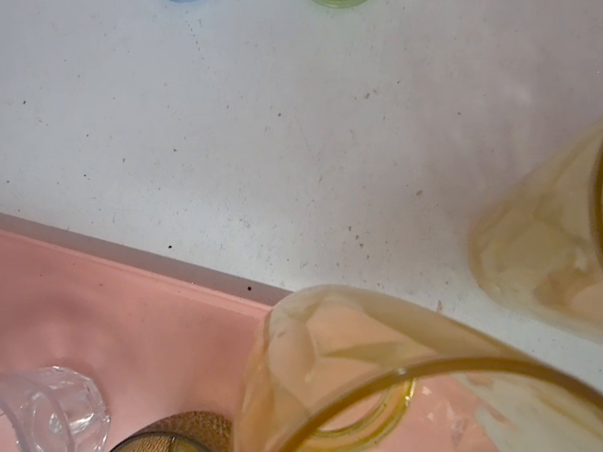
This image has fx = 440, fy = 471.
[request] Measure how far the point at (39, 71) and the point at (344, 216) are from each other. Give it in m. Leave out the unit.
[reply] 0.233
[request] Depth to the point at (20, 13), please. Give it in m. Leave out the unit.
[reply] 0.297
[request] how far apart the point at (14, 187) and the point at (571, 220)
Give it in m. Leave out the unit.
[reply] 0.312
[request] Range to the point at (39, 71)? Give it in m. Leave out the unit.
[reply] 0.291
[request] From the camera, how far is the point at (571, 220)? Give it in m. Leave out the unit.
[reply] 0.139
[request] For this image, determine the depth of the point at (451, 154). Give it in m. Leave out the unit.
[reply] 0.272
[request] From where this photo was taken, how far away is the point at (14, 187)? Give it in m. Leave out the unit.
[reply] 0.281
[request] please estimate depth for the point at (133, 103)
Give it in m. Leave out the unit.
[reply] 0.285
